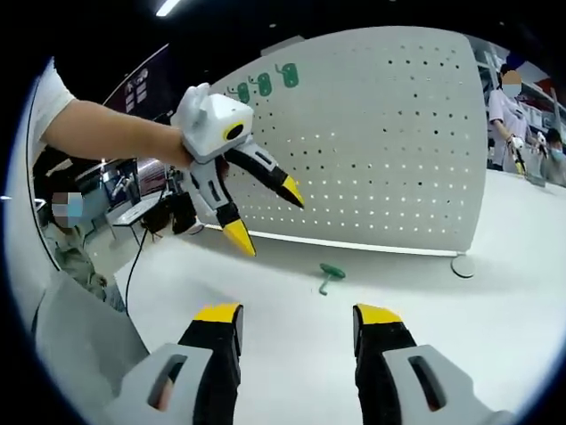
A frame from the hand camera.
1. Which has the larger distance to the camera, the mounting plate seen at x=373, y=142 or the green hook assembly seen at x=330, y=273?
When the mounting plate seen at x=373, y=142 and the green hook assembly seen at x=330, y=273 are compared by camera distance, the farther is the green hook assembly.
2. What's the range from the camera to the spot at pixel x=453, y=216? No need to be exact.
The spot at pixel x=453, y=216 has a depth from the camera of 204 millimetres.
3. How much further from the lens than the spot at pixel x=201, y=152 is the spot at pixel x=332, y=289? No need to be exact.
Along the optical axis, the spot at pixel x=332, y=289 is offset behind the spot at pixel x=201, y=152 by 72 millimetres.
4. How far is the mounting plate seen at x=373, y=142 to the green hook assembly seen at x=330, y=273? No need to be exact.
Straight-line distance, the mounting plate seen at x=373, y=142 to the green hook assembly seen at x=330, y=273: 211 millimetres.
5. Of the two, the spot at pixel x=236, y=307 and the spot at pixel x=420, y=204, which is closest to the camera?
Looking at the spot at pixel x=236, y=307 and the spot at pixel x=420, y=204, what sits nearer the lens is the spot at pixel x=236, y=307.
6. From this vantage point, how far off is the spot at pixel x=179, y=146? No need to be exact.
The spot at pixel x=179, y=146 has a depth from the camera of 205 millimetres.
